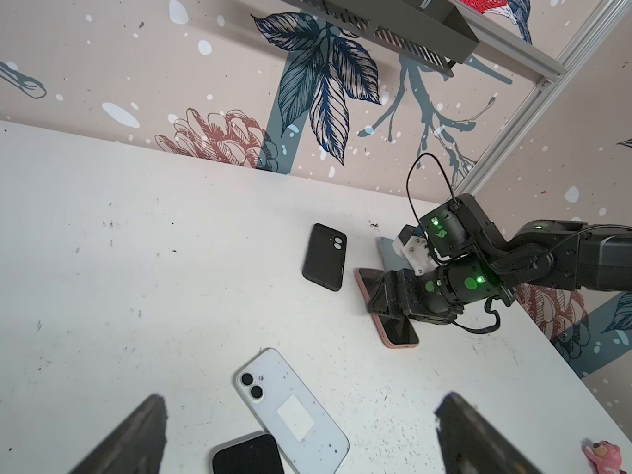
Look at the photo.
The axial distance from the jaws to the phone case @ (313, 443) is 15.7 cm.
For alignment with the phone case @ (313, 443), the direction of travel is right.
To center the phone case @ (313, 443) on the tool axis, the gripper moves 1.8 cm right and 28.0 cm down.
